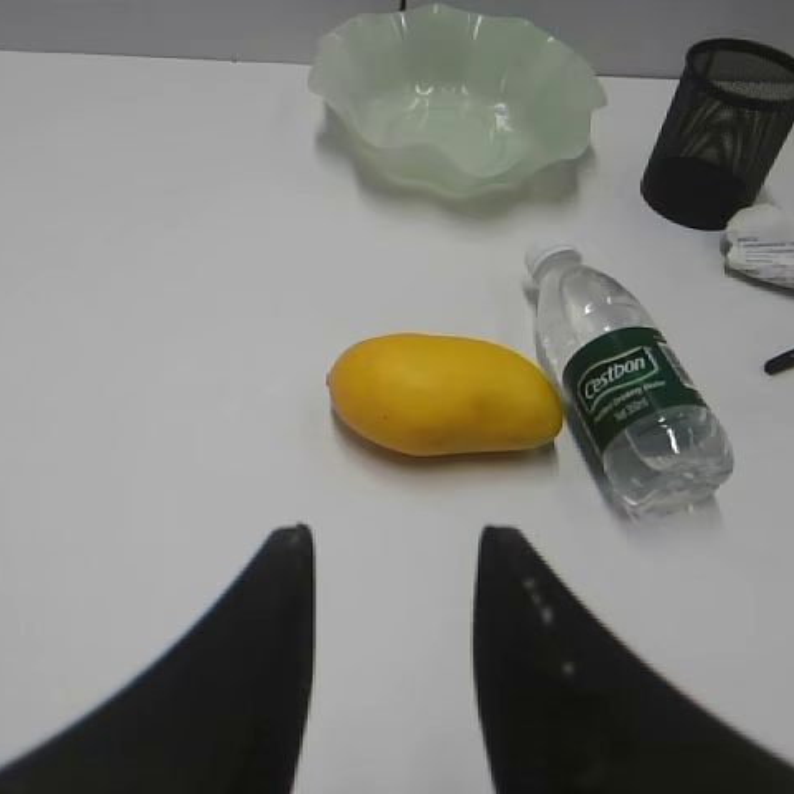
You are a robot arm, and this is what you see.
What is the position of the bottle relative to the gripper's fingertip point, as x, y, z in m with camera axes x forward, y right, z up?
(0.272, 0.135, -0.003)
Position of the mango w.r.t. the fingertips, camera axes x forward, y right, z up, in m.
(0.275, 0.020, 0.019)
